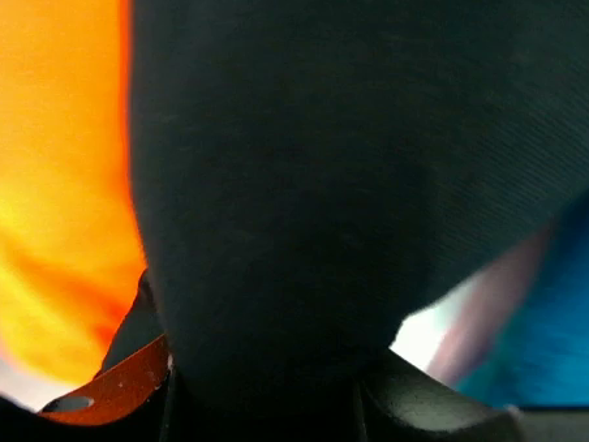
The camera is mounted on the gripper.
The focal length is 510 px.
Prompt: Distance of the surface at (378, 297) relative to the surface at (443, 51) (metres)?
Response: 0.044 m

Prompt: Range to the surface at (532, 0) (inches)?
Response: 3.3 in

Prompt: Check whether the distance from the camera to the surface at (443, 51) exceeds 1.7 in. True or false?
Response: true

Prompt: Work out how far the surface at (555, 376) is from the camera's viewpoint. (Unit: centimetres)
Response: 10.6 cm

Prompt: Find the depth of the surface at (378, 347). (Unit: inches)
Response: 3.9 in

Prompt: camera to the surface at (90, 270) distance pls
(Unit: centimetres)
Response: 19.4 cm

